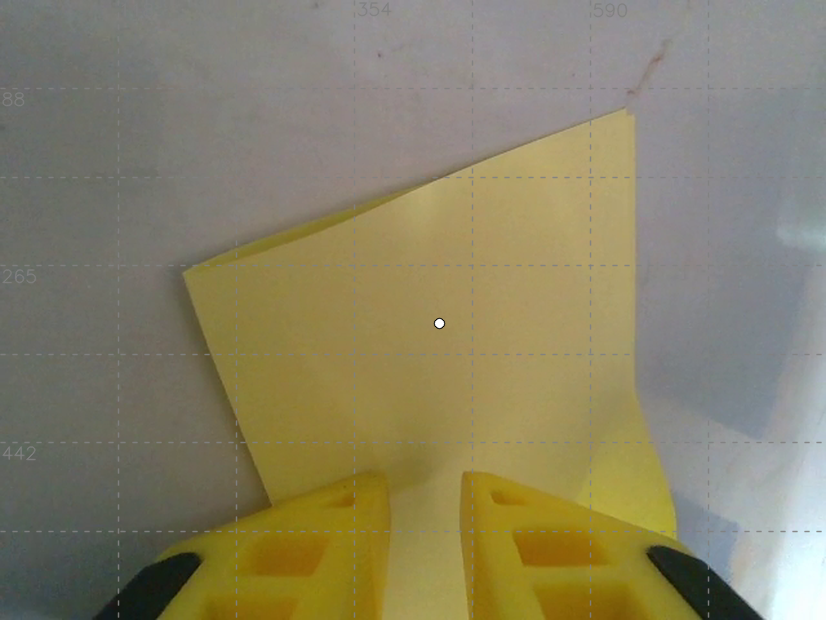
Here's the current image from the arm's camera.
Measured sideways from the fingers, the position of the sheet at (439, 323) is 0.003m right.
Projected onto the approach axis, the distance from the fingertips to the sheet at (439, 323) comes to 0.014m.
